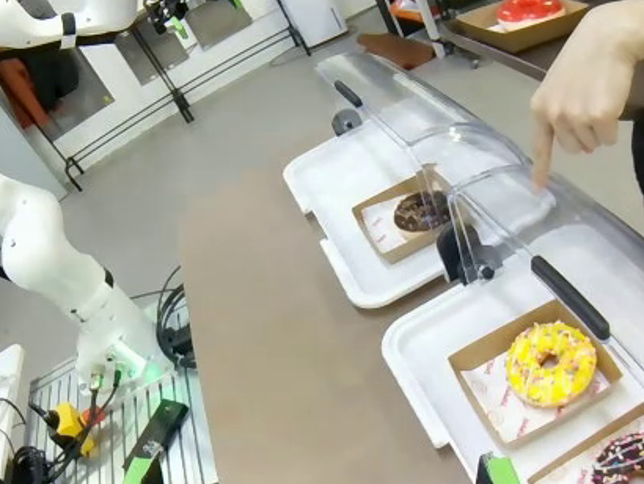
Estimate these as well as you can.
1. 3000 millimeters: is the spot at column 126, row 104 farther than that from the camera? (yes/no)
yes
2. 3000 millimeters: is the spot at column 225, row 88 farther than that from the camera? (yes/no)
yes
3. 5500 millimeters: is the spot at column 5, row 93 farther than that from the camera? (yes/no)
no
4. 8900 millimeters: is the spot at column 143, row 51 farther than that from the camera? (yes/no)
no
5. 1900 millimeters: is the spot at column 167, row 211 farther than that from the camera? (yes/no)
yes
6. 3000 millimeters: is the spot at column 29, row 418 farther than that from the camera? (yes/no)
no
